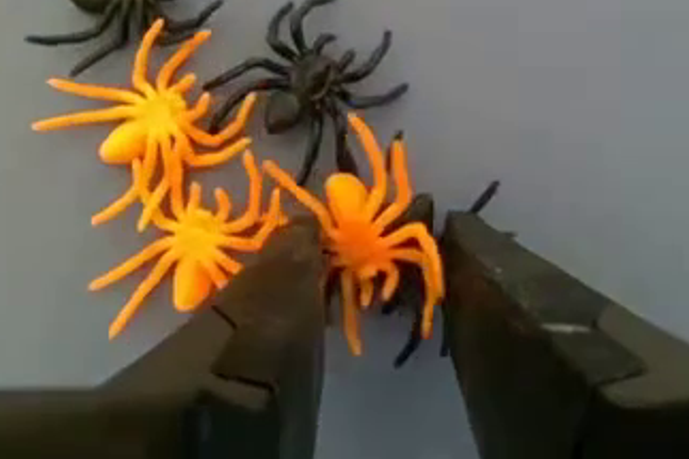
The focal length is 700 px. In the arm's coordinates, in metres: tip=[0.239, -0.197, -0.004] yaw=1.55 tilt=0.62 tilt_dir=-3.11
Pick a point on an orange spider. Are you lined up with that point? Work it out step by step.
Orange spider: at (359, 216)
Going straight down, the gripper lands at: (378, 261)
Error right in the image ≈ -0.003 m
Error up in the image ≈ 0.006 m
Image right, in the arm's axes = (cos(yaw), sin(yaw)) = (cos(1.55), sin(1.55)) = (0.021, 1.000)
Image up, in the arm's axes = (-sin(yaw), cos(yaw)) = (-1.000, 0.021)
Move = error right × image right + error up × image up = -0.003 × (0.021, 1.000) + 0.006 × (-1.000, 0.021) = (-0.006, -0.003) m
Target = tip + move = (0.239, -0.197) + (-0.006, -0.003) = (0.233, -0.200) m
Distance to move = √((-0.006)² + (-0.003)²) = 0.007 m
Lined up (within 0.02 m)? 0.007 < 0.02, so yes
